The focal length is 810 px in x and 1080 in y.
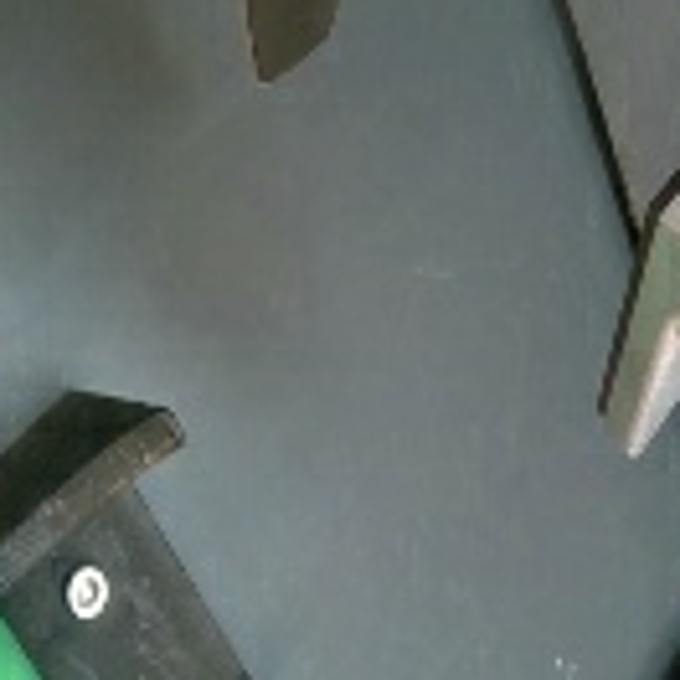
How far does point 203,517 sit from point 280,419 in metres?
0.032

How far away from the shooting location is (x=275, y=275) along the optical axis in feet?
0.813

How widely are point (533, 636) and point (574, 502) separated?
4.3 cm

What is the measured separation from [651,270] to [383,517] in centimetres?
17.6

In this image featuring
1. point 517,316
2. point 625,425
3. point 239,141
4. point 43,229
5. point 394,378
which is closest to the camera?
point 625,425

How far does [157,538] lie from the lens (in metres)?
0.222

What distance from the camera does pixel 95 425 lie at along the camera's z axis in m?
0.176

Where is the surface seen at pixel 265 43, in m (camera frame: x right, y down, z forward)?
(-0.013, -0.038, 0.140)

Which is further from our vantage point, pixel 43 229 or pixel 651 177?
pixel 651 177

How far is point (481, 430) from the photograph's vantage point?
290mm

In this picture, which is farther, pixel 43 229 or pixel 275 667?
pixel 275 667

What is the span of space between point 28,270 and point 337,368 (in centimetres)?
9.4

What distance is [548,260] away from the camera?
30.8 cm

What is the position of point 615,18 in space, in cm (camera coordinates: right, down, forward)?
(10.6, -9.3, 30.1)

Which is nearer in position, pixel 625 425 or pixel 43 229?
pixel 625 425

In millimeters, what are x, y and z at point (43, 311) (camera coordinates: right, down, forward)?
(-76, -5, 214)

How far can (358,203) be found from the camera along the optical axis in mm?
263

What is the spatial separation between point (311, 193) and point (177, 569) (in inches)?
3.71

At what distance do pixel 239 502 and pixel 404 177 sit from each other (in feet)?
0.322

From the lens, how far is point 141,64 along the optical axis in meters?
0.227

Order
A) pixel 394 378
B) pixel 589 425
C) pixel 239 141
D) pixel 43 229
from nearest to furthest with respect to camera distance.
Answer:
pixel 43 229 → pixel 239 141 → pixel 394 378 → pixel 589 425

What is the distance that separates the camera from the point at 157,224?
229 mm

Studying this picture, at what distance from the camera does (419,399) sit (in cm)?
27.6
